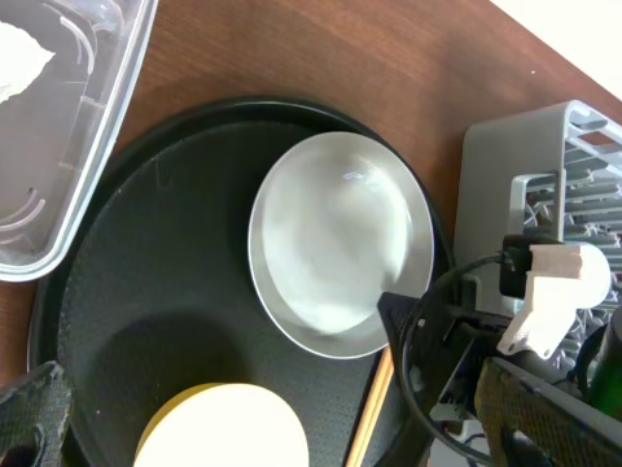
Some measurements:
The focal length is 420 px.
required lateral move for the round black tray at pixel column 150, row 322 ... left
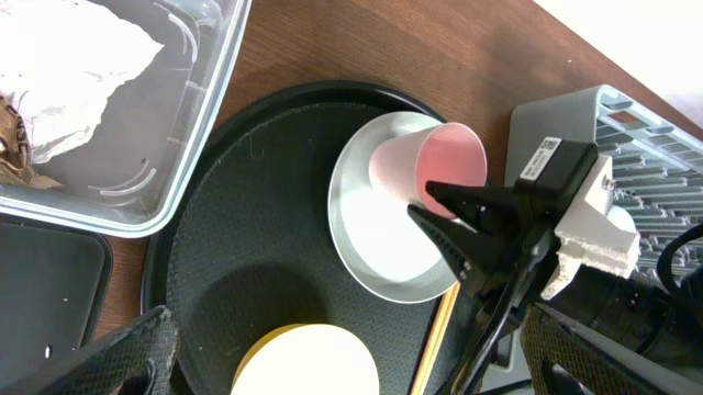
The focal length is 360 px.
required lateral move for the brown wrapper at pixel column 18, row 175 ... left
